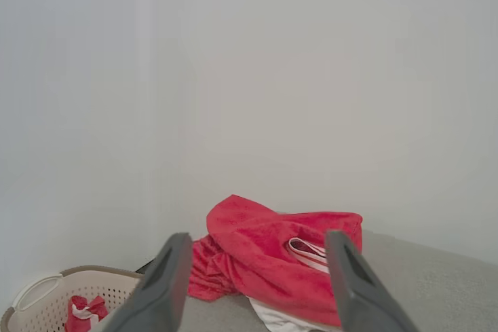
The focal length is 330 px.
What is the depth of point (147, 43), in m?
0.776
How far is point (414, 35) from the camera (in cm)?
57.4
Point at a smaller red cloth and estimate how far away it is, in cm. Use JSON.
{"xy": [82, 309], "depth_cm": 72.3}
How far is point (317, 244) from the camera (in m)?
0.367
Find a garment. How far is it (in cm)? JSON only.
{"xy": [245, 262], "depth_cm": 34.3}
